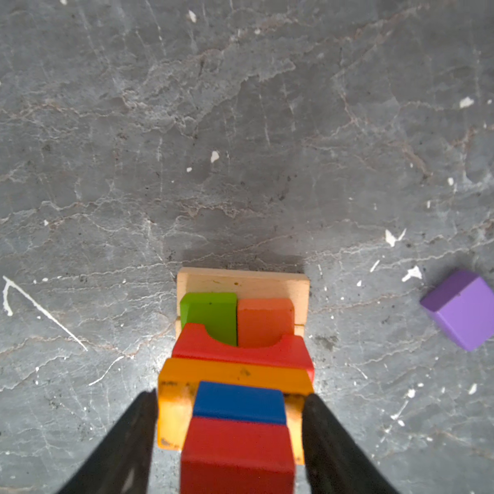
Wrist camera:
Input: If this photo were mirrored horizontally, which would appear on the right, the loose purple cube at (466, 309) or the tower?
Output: the tower
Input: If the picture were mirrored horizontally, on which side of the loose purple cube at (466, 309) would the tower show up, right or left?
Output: right
